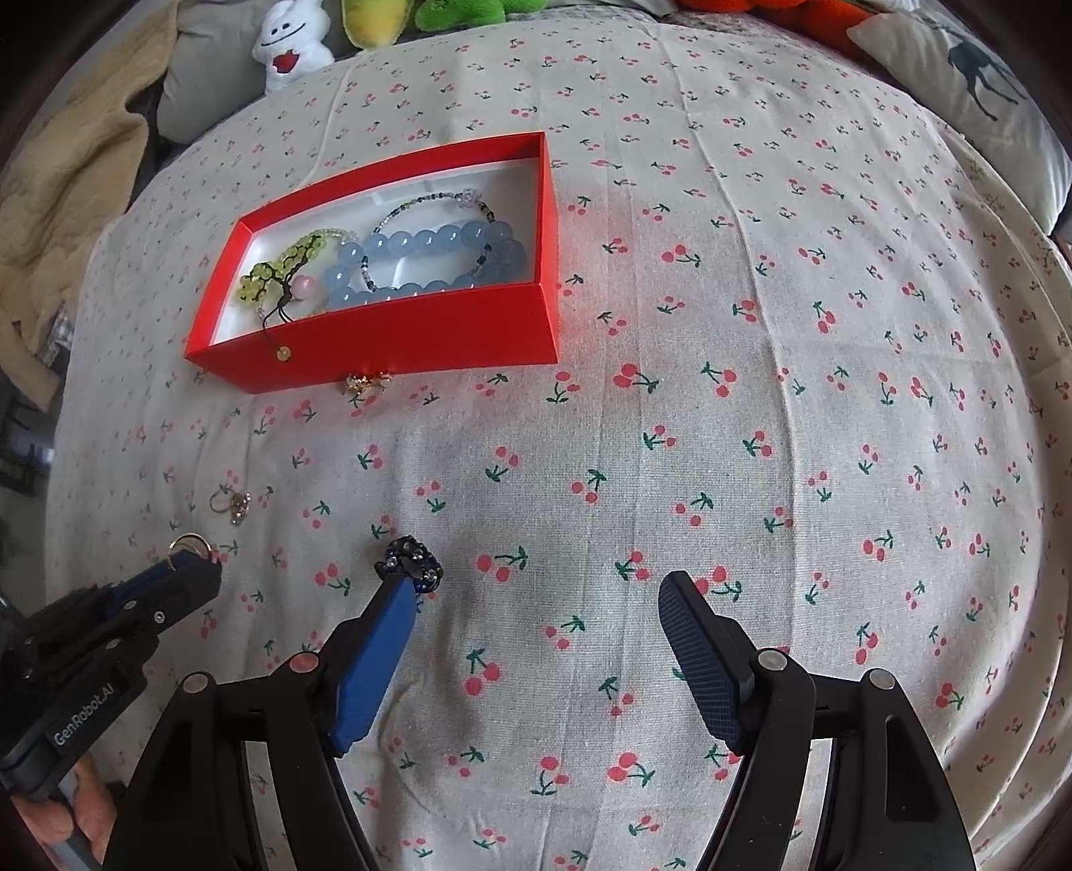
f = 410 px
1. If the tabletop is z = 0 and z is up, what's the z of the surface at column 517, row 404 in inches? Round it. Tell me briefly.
Measured up from the tabletop, the surface at column 517, row 404 is at 0 inches.
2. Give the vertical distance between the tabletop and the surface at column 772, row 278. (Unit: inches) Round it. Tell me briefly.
Measured up from the tabletop, the surface at column 772, row 278 is at 0 inches.
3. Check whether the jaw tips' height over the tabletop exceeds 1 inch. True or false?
false
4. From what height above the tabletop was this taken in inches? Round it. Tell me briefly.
The lens's height over the tabletop is 6 inches.
